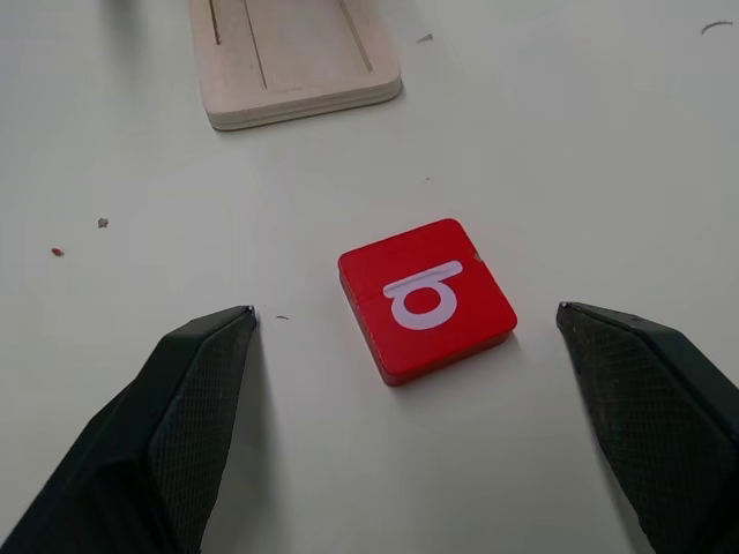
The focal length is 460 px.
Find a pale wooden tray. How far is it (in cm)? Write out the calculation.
Pixel: (278, 60)
Edge pixels: (198, 66), (389, 42)
Size in pixels = sqrt((389 - 198)^2 + (66 - 42)^2) = 193 px
Physical size: about 6.4 cm
Distance from the camera = focal length * physical size / size in pixels = 460 * 6.4 / 193 = 15.3 cm
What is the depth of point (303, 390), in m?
0.102
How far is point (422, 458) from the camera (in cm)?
9.6
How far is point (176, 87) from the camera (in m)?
0.156
